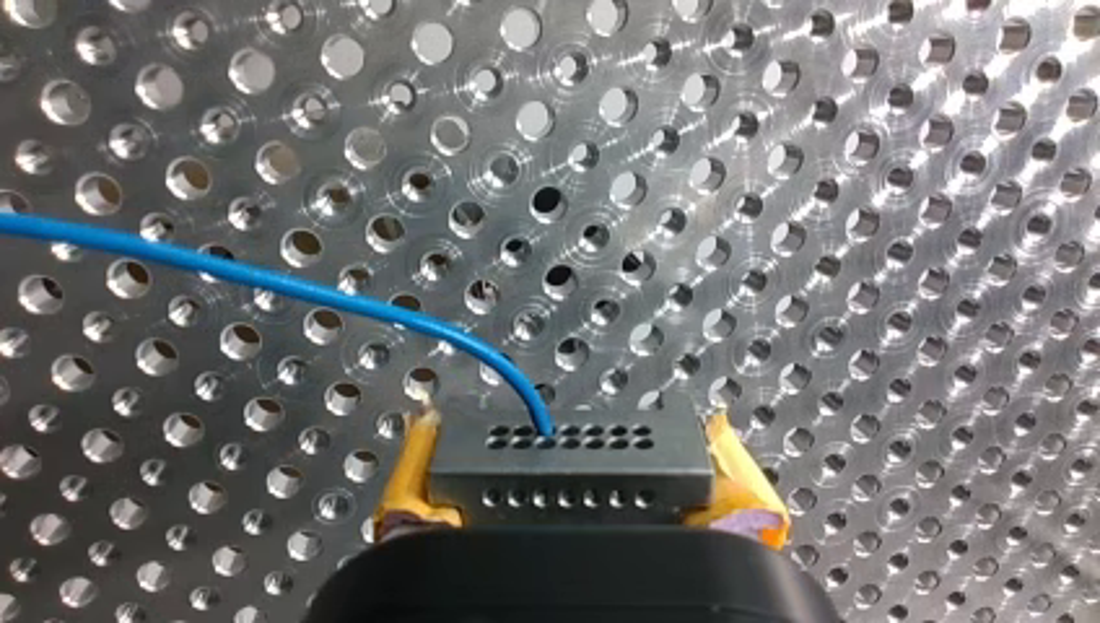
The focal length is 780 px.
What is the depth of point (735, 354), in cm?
21.2
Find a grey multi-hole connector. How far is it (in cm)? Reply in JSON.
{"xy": [621, 471], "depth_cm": 11.1}
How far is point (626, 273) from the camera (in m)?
0.20
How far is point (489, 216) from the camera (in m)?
0.19
